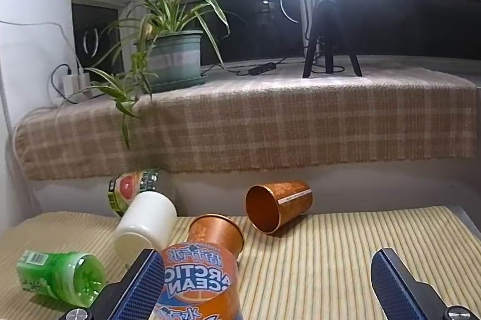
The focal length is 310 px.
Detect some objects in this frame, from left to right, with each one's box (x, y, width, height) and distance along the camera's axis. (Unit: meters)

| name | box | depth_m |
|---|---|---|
| plaid cloth | [16, 61, 461, 119] | 0.466 |
| green plastic bottle | [17, 250, 88, 57] | 0.275 |
| white plastic bottle | [113, 191, 64, 74] | 0.367 |
| copper cup | [187, 214, 57, 45] | 0.341 |
| copper cup | [245, 181, 68, 53] | 0.450 |

